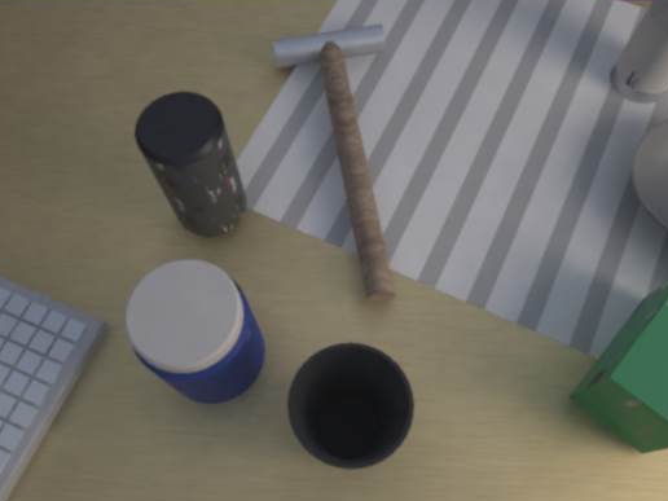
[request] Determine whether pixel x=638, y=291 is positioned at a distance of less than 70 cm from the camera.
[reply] Yes.
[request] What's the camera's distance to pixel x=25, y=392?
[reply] The depth of pixel x=25, y=392 is 45.2 cm.
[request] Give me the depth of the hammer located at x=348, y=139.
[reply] The distance from the camera to the hammer located at x=348, y=139 is 54.0 cm.
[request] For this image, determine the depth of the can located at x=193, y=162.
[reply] The can located at x=193, y=162 appears at a camera distance of 42.2 cm.
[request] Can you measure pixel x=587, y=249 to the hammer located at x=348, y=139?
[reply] As the crow flies, pixel x=587, y=249 to the hammer located at x=348, y=139 is 23.4 cm.
